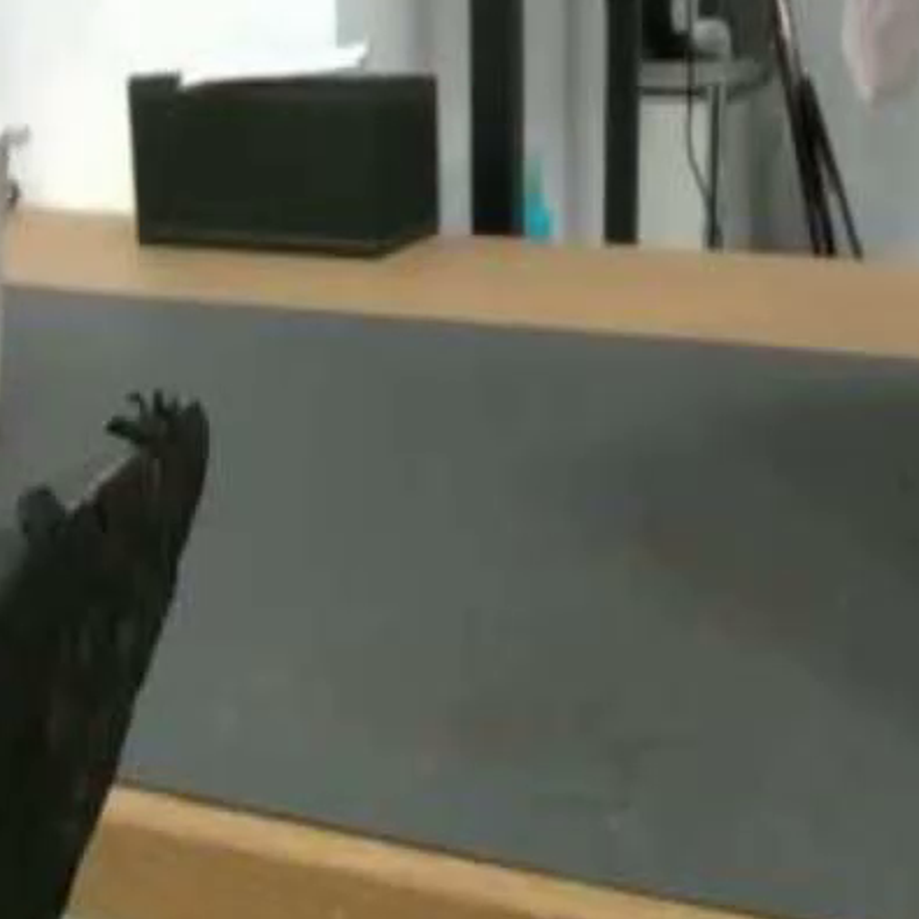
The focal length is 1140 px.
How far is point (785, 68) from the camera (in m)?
2.86
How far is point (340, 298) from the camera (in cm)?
71.4
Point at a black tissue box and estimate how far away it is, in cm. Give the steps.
Position in the image: (319, 164)
Opposite edges: (134, 166), (436, 163)
Span in pixels = √((436 − 134)² + (166 − 163)²) = 302 px
Physical span ≈ 22.4 cm
Distance from the camera = focal length × physical span ÷ span in pixels = 1140 × 22.4 ÷ 302 = 84.6 cm
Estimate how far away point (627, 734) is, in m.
0.30
